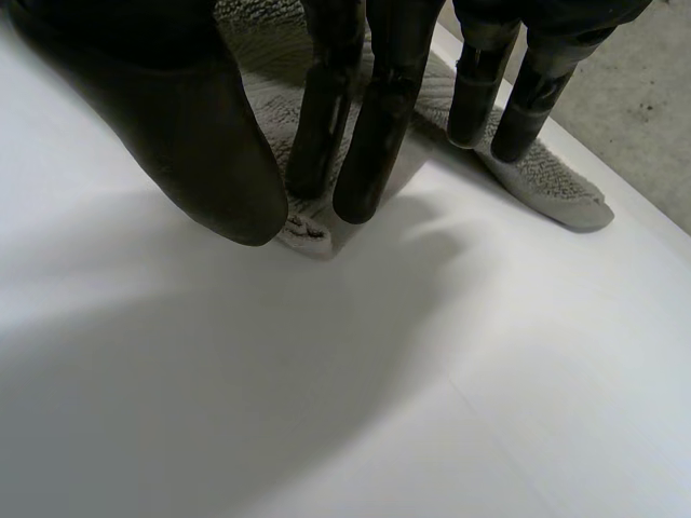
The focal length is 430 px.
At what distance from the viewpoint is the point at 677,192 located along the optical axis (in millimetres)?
515

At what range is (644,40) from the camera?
0.511 metres

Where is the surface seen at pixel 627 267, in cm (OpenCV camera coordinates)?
(25.3, 1.0, 37.3)

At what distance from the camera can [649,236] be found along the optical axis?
1.426 ft

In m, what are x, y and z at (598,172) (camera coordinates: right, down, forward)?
(0.315, -0.102, 0.517)

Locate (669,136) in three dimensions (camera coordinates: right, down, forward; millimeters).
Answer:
(398, -144, 511)

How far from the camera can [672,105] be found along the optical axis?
0.504 m

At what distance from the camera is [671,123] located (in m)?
0.508

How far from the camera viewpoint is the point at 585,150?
22.03 inches

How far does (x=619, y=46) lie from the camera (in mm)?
528

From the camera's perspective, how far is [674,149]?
51.0 cm

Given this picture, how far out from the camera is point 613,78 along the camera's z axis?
0.537 meters
